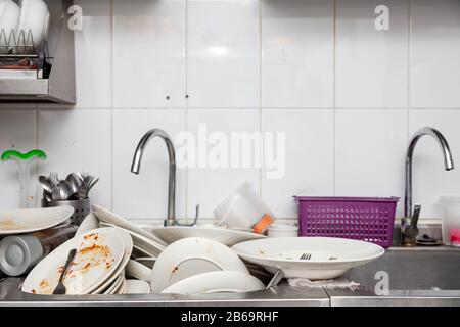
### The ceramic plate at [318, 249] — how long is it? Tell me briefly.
0.3 m end to end.

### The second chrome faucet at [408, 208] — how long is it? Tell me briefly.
0.3 m end to end.

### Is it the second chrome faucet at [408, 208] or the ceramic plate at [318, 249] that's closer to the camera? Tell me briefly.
The ceramic plate is closest.

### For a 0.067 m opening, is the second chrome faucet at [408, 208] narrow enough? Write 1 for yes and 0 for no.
0

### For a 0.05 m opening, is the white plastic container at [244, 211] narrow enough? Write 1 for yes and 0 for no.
0

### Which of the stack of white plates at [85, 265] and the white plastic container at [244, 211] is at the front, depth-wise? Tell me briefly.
The stack of white plates.

